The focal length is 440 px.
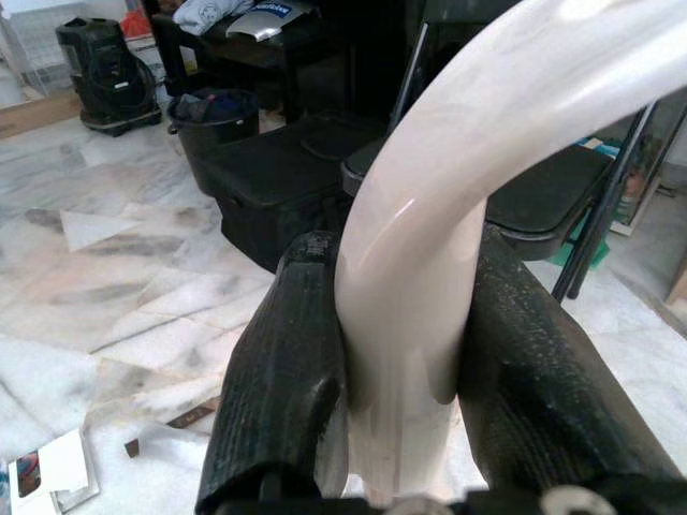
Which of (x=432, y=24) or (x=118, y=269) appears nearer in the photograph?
(x=432, y=24)

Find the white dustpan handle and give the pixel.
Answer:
[451, 216]

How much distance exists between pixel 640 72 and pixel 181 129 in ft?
4.353

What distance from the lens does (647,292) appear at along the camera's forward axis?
100.9 centimetres

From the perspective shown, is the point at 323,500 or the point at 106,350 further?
the point at 106,350

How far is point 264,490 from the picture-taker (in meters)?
0.077

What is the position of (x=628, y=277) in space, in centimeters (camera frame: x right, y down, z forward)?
(68.5, 6.3, 104.8)

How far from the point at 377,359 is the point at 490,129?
46 mm

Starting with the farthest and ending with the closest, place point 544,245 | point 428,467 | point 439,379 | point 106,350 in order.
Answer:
1. point 106,350
2. point 544,245
3. point 428,467
4. point 439,379

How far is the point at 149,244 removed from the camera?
1207mm

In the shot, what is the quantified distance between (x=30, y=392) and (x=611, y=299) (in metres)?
1.264

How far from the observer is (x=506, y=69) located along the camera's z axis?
0.078m

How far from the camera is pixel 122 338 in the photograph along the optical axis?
0.959 m

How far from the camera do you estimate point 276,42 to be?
1160 mm

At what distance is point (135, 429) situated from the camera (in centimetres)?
80.1

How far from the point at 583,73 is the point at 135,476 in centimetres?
88.0

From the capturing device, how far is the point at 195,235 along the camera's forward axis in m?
1.229

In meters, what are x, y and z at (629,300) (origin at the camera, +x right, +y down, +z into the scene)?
(0.649, 0.114, 0.990)
